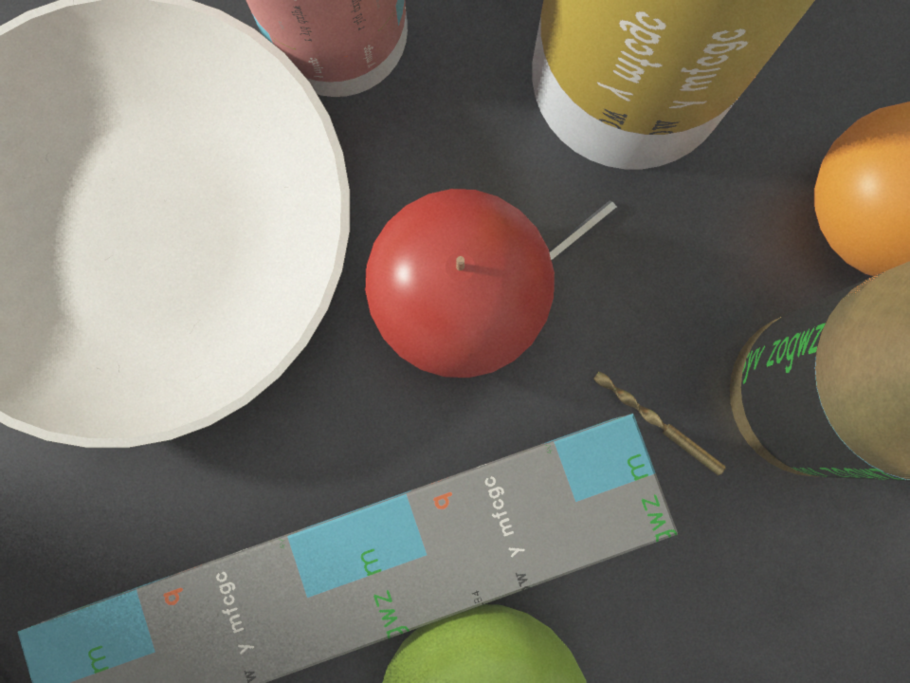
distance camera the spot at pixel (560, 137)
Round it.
37 cm

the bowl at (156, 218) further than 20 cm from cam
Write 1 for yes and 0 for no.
1

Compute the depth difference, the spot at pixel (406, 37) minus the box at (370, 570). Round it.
7 cm

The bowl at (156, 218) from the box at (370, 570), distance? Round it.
15 cm

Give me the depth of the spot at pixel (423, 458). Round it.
36 cm

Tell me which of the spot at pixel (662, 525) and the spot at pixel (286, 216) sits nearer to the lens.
the spot at pixel (662, 525)

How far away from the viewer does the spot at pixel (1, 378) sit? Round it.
34 cm

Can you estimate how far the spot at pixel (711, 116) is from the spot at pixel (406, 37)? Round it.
12 cm

